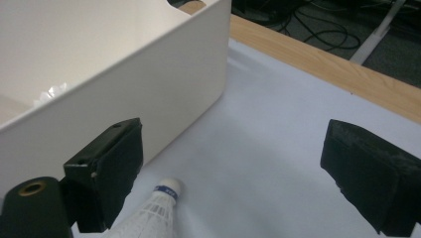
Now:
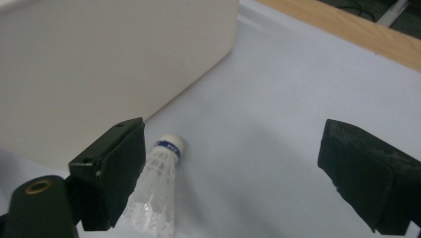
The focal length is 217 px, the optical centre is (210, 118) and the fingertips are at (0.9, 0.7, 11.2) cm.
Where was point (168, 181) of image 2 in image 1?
[167, 225]
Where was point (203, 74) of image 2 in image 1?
[197, 118]
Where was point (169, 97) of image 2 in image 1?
[166, 143]
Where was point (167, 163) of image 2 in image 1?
[165, 208]
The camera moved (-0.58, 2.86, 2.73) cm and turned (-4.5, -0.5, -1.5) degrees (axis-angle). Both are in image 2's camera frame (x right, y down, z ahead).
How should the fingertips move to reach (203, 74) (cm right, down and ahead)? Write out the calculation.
Match in image 1: (197, 118)
Lens distortion: small
With the camera's turn undone = (197, 118) rotated by (4.5, 0.5, 1.5) degrees = (199, 101)
Parallax in y = 101 - 74 = 27 px
Pixels from centre = 101 - 118 = -17 px
Depth = (focal length * move down - pixels from centre * move ahead) / parallax = (217 * 2.86 - (-17) * 2.73) / 27 = (620.62 - (-46.41)) / 27 = 667.03 / 27 = 24.7 cm
Right of the camera = (x - centre x) * depth / focal length = (203 - 210) * 24.7 / 217 = -0.8 cm
Down from the camera = (y - centre y) * depth / focal length = (74 - 118) * 24.7 / 217 = -5.0 cm
From the fingertips = (right, down, depth) - fingertips = (-0.8, -5.0, 24.7) - (0.9, 0.7, 11.2) = (-1.7, -5.7, 13.5) cm
Between the fingers? no
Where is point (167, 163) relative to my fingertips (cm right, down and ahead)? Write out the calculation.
Match in image 1: (165, 208)
Lens distortion: small
With the camera's turn undone = (165, 208) rotated by (4.5, 0.5, 1.5) degrees = (166, 187)
Parallax in y = 187 - 163 = 24 px
Pixels from centre = 187 - 118 = 69 px
Depth = (focal length * move down - pixels from centre * move ahead) / parallax = (217 * 2.86 - 69 * 2.73) / 24 = (620.62 - 188.37) / 24 = 432.25 / 24 = 18.0 cm
Right of the camera = (x - centre x) * depth / focal length = (167 - 210) * 18.0 / 217 = -3.6 cm
Down from the camera = (y - centre y) * depth / focal length = (163 - 118) * 18.0 / 217 = 3.7 cm
From the fingertips = (right, down, depth) - fingertips = (-3.6, 3.7, 18.0) - (0.9, 0.7, 11.2) = (-4.5, 3.0, 6.8) cm
Between the fingers? no
